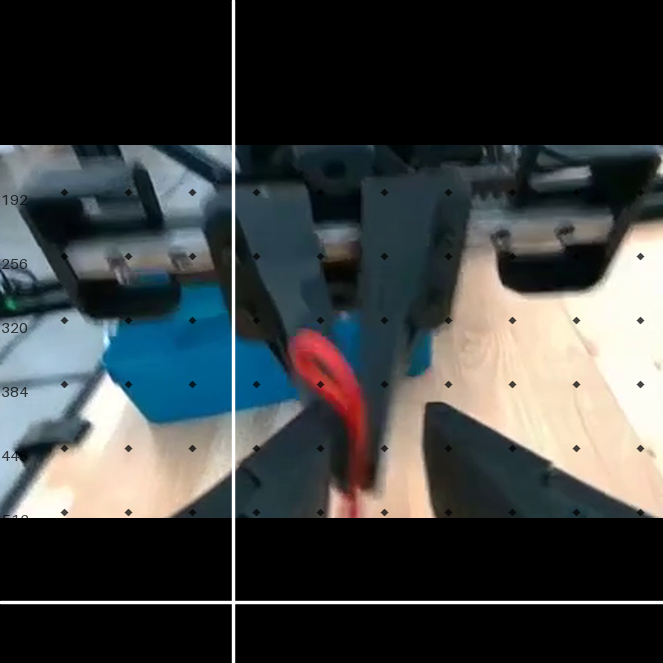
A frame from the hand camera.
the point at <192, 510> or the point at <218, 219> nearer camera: The point at <192, 510>
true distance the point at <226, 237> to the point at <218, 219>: 0.006 meters
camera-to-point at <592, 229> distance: 0.164 meters
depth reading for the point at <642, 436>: 0.308 meters
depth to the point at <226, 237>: 0.146 meters
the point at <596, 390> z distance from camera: 0.348 meters
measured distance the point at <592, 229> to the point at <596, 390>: 0.219 meters
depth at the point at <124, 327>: 0.415 meters
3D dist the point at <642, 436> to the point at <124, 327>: 0.372 meters
